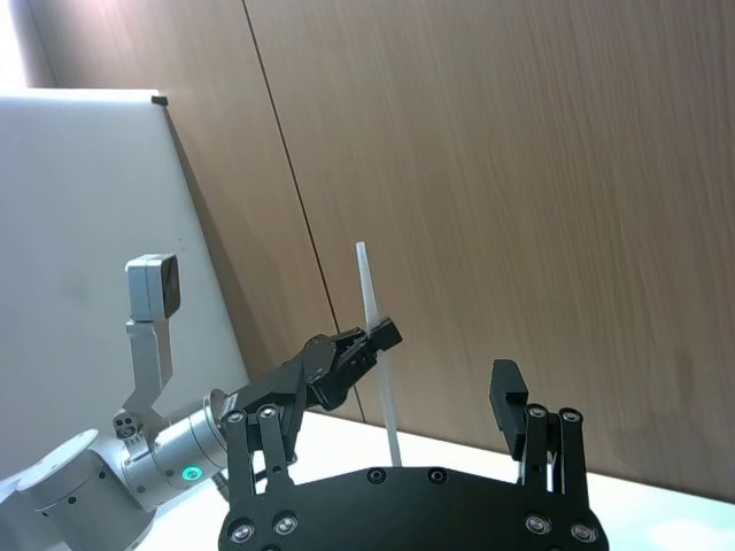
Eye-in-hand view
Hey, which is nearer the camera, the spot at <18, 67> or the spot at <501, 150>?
The spot at <501, 150>.
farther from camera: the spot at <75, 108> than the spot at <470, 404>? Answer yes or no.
Yes.
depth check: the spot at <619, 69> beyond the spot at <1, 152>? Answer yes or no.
No.
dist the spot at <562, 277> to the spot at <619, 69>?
19.2 cm.
